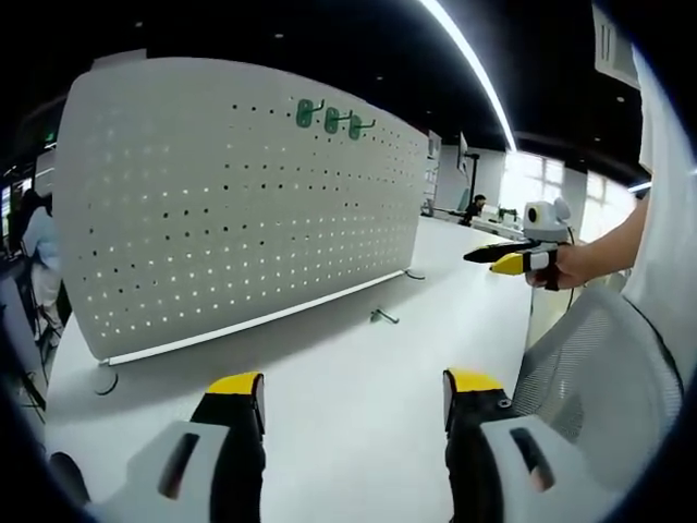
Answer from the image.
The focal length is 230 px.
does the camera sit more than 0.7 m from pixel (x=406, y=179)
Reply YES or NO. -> NO
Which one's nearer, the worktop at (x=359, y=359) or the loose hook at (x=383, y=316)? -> The worktop
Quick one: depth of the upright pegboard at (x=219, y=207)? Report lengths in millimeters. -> 239 mm
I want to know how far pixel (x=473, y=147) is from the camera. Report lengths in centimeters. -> 474.9 cm
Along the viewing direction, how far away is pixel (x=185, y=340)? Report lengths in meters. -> 0.254 m
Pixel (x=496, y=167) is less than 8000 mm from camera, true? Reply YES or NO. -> YES
